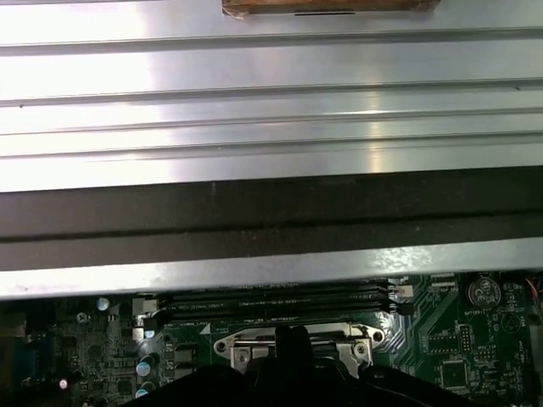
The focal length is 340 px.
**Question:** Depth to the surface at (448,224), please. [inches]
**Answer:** It's about 2.3 in away.

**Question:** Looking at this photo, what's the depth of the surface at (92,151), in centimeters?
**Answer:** Somewhere near 23.2 cm.

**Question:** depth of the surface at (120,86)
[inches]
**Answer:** Roughly 9.3 in from the viewpoint.

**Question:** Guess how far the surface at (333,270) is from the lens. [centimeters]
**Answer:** About 5.8 cm.

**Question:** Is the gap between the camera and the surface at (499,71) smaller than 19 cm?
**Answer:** No

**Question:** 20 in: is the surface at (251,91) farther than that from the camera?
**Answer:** No

